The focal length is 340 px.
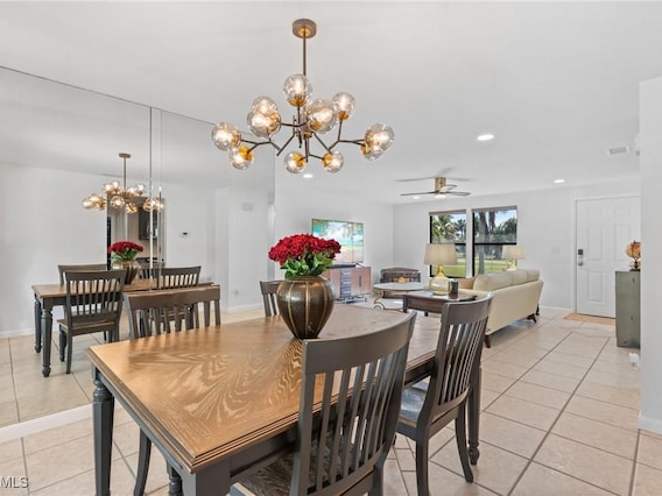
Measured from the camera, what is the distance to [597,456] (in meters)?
1.97

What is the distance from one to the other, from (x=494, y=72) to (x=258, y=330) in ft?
6.96

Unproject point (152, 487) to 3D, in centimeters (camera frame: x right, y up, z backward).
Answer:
(-88, -118, -166)

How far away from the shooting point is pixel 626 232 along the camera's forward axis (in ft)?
18.8

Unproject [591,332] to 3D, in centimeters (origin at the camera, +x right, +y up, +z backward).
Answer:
(356, -116, -482)

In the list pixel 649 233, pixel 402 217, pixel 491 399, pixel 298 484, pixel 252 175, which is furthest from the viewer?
pixel 402 217

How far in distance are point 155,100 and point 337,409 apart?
8.51 ft

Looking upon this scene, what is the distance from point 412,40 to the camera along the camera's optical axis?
1819mm

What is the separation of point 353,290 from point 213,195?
4.67 meters

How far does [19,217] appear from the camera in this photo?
7.73ft

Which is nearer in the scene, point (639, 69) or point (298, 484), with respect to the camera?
point (298, 484)

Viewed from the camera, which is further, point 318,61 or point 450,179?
point 450,179

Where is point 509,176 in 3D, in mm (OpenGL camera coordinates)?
(2715, 1093, -5324)

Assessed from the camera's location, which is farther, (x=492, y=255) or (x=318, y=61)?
(x=492, y=255)

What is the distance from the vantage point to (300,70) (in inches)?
83.8

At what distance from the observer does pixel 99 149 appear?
2.69 metres

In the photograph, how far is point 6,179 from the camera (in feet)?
7.49

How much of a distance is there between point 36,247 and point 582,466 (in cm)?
369

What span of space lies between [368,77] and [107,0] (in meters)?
1.43

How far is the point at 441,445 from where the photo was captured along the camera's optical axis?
6.84 ft

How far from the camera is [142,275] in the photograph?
9.59ft

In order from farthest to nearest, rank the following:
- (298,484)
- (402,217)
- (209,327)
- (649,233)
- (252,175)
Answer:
(402,217) > (252,175) > (649,233) > (209,327) > (298,484)

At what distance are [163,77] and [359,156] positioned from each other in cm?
251
